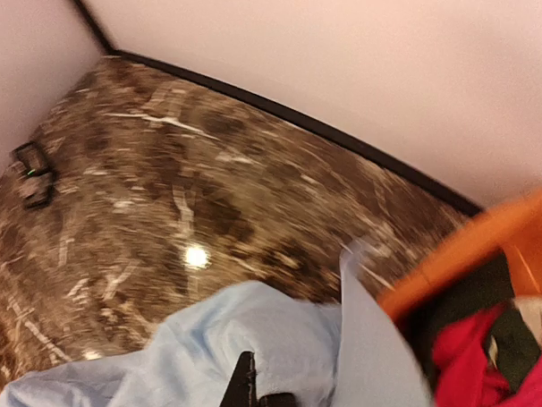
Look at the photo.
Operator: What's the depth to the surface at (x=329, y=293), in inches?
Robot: Roughly 13 inches.
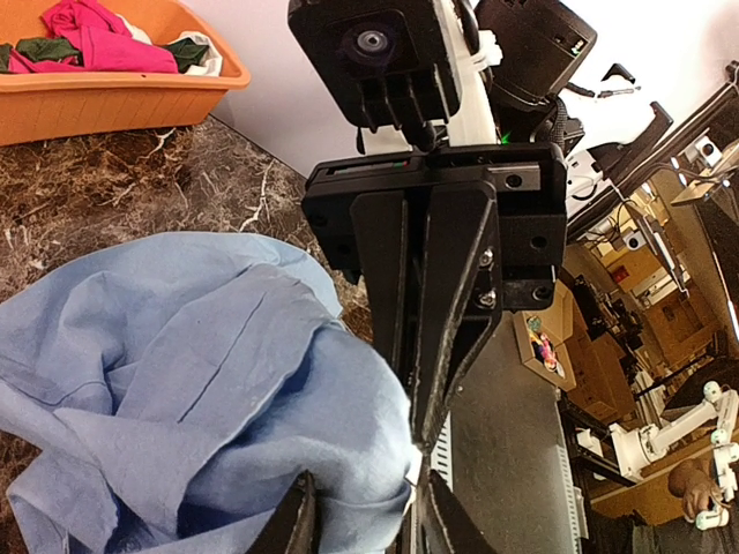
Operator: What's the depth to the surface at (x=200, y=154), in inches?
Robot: Roughly 19 inches.
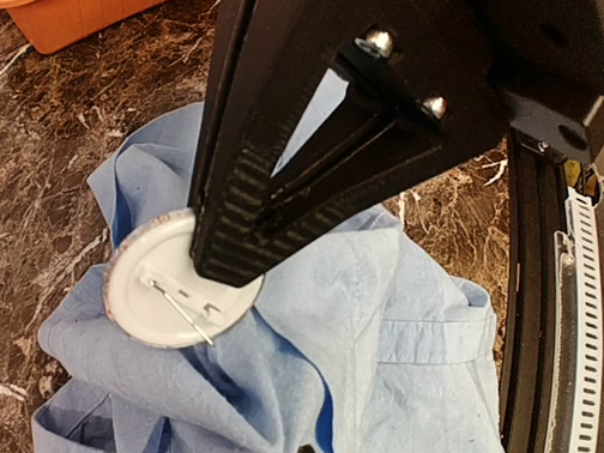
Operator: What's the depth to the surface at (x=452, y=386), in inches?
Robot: Roughly 10 inches.
